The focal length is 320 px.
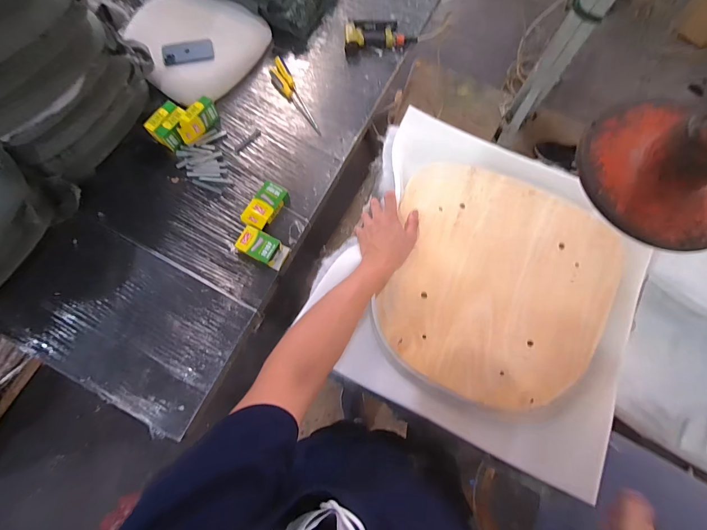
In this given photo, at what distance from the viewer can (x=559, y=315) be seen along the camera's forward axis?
1.917 ft

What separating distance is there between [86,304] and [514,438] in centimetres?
116.1

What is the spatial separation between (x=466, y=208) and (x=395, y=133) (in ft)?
0.745

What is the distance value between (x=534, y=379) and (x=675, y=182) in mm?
395

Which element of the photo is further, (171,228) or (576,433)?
(171,228)

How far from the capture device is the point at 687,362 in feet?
4.240

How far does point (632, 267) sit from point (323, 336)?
596 mm

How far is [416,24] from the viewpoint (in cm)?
118.1

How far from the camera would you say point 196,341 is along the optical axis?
89.0 cm

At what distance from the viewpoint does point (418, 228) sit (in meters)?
0.623

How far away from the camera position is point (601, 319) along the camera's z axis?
58.5 cm

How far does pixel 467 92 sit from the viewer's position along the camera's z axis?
5.807 ft

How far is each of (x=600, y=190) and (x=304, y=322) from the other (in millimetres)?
347

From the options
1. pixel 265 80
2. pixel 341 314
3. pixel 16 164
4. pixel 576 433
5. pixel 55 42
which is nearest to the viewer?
pixel 341 314

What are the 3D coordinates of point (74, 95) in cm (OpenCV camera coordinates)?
(-69.8, -42.5, 80.5)

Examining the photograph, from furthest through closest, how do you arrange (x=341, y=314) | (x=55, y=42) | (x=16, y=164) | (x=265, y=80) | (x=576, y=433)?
(x=265, y=80) → (x=16, y=164) → (x=55, y=42) → (x=576, y=433) → (x=341, y=314)

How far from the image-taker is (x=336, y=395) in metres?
1.416

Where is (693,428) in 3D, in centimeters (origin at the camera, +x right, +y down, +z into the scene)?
(131.9, 63.4, 124.5)

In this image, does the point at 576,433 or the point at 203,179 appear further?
the point at 203,179

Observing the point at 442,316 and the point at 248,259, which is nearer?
the point at 442,316

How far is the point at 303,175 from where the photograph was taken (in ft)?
3.338

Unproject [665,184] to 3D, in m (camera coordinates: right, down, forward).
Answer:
(0.253, -0.066, 0.261)

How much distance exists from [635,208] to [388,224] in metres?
0.374
